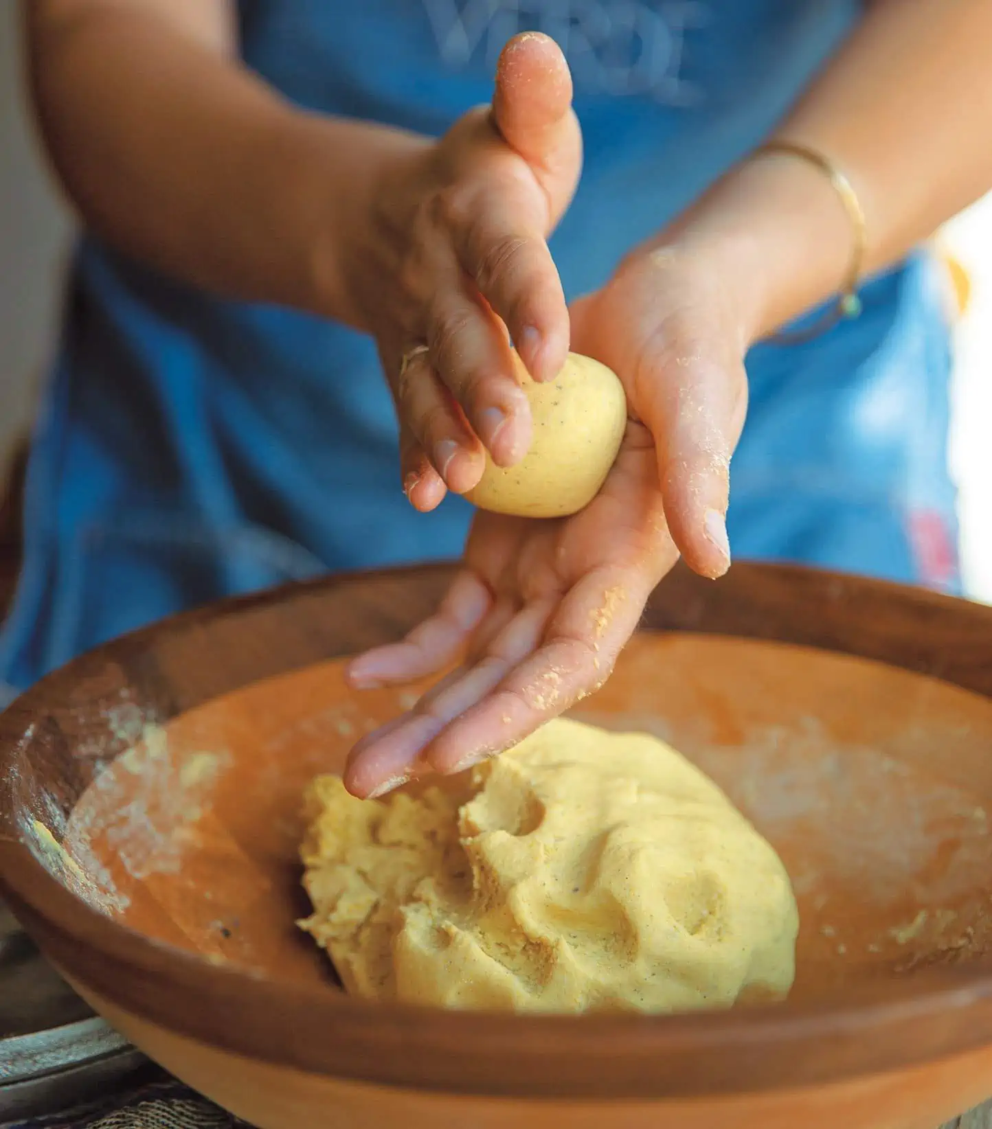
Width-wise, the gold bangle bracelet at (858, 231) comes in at 5.8 centimetres.
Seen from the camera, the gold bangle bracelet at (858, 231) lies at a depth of 62.3 centimetres.
